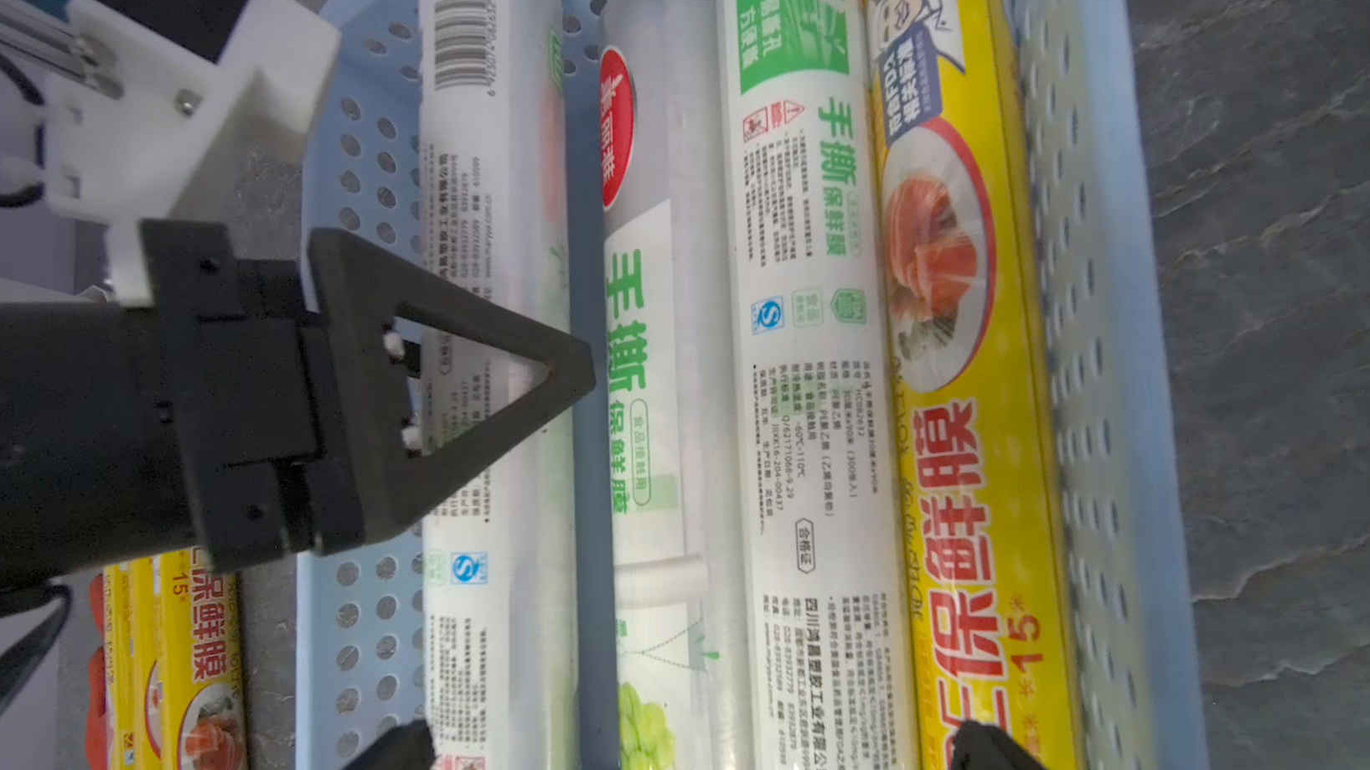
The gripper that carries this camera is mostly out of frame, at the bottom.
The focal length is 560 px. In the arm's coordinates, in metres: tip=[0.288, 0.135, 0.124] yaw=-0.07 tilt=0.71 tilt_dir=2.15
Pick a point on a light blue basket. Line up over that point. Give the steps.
Light blue basket: pixel (361, 643)
Going straight down, the gripper lands at: (798, 666)
Gap right in the image ~ -0.169 m
Gap up in the image ~ -0.011 m, after correcting for the viewing angle (in raw pixels, the point is above the landing spot)
Image right, in the arm's axes = (cos(yaw), sin(yaw)) = (cos(-0.07), sin(-0.07)) = (0.998, -0.070)
Image up, in the arm's axes = (-sin(yaw), cos(yaw)) = (0.070, 0.998)
Move = gap right * image right + gap up * image up = -0.169 * (0.998, -0.070) + (-0.011) * (0.070, 0.998) = (-0.169, 0.001) m
Target = tip + move = (0.288, 0.135) + (-0.169, 0.001) = (0.119, 0.136) m
Distance to move = sqrt((-0.169)**2 + 0.001**2) = 0.169 m
Lined up already (within 0.02 m)? 0.169 >= 0.02, so no
